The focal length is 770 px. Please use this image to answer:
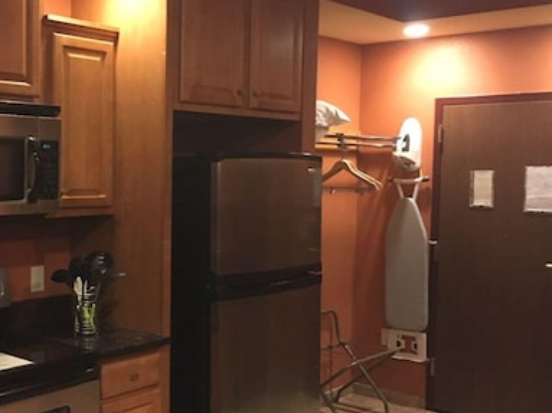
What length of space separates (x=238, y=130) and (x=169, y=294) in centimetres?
119

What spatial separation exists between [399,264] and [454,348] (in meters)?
0.63

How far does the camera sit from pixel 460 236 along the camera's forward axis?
16.1 feet

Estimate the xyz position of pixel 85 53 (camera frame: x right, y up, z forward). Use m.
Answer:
(-0.77, 0.62, 3.10)

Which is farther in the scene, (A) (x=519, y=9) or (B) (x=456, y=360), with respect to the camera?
(B) (x=456, y=360)

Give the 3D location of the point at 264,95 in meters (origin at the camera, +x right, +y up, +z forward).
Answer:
(-0.06, 0.52, 3.61)

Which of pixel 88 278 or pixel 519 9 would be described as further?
pixel 519 9

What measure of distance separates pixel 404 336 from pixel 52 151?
9.67ft

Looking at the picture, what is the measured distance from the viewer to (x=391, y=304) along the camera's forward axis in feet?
16.4

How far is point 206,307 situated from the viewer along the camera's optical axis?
10.5 ft

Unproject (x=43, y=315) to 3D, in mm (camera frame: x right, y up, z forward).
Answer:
(-1010, -478, 3295)

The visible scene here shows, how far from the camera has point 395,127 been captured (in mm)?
5129

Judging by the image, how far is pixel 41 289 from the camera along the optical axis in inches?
130

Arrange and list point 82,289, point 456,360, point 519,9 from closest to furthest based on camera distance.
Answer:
point 82,289, point 519,9, point 456,360

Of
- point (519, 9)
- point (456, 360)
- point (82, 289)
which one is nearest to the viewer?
point (82, 289)

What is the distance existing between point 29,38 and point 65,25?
202mm

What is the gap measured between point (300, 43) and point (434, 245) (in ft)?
5.94

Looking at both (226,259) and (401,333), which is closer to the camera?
(226,259)

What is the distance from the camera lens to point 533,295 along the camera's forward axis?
4644 millimetres

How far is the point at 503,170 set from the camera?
4.73 m

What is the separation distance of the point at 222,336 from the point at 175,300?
0.26 m

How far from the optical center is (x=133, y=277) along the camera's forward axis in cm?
324

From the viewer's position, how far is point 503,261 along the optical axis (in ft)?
15.6
